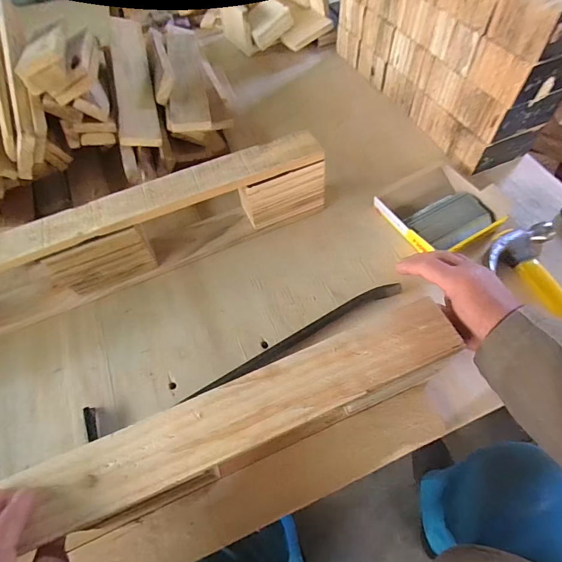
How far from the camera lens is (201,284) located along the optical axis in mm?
543

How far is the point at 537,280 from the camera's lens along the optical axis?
0.490 m

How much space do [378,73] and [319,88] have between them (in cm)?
12.0

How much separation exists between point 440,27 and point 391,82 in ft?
0.482

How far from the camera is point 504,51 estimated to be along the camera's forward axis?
481 mm

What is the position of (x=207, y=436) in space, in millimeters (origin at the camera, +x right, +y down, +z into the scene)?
(-65, 137, 326)

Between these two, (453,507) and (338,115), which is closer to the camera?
(453,507)

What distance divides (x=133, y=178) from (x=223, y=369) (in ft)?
1.032

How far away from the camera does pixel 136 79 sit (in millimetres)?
628

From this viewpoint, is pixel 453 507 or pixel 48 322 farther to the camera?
pixel 453 507

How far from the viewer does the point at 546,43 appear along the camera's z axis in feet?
1.427

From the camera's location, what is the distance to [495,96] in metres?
0.517

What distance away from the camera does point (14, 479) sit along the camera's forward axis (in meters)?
0.319

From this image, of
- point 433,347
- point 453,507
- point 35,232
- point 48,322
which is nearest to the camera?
point 433,347

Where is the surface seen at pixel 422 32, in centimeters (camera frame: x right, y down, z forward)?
(22.6, -39.8, 59.3)

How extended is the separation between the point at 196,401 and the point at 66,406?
0.237 metres

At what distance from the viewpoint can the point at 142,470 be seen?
31.6 centimetres

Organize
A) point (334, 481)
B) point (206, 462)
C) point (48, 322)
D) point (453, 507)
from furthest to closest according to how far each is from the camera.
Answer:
point (453, 507)
point (48, 322)
point (334, 481)
point (206, 462)

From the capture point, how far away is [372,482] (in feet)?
3.058

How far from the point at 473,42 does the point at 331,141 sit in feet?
0.809

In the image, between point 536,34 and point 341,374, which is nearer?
point 341,374

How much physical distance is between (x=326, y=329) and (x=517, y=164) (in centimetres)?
43.8

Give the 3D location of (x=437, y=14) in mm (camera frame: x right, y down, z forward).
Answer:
(233, -398, 551)
